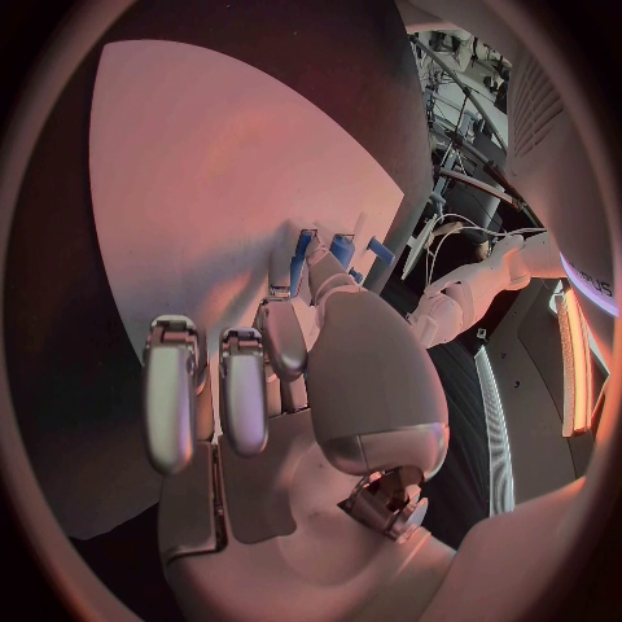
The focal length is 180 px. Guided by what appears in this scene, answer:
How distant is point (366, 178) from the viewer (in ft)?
0.515

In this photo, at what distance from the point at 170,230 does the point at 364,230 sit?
0.215m

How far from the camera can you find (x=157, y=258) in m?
0.063

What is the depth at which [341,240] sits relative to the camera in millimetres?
143

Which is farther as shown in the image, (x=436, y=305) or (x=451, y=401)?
(x=451, y=401)

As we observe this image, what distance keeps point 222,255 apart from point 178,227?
3.0cm

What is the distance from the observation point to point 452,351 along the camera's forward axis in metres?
1.740

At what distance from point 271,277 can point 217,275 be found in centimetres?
4.6

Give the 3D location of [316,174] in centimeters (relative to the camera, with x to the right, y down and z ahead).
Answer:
(0.7, -7.7, 11.0)

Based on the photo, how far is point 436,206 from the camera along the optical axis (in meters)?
1.086

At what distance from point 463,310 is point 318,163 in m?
0.374

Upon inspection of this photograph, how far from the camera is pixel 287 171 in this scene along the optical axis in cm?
9.3

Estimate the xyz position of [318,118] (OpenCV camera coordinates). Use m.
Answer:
(0.007, -0.096, 0.085)

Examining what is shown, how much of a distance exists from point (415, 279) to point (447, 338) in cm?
193.9

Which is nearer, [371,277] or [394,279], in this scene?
[371,277]

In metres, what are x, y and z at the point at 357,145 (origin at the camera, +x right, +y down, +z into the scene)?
(0.043, -0.113, 0.122)

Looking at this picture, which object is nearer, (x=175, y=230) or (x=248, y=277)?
(x=175, y=230)

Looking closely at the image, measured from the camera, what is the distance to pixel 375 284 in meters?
0.512

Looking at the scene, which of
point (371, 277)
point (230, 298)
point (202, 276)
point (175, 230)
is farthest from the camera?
point (371, 277)

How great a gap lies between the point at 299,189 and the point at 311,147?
0.025m

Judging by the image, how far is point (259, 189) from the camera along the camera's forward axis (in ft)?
0.286

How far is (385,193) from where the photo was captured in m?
0.212

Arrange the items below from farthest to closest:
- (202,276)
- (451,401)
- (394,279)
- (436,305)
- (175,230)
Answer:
(394,279), (451,401), (436,305), (202,276), (175,230)
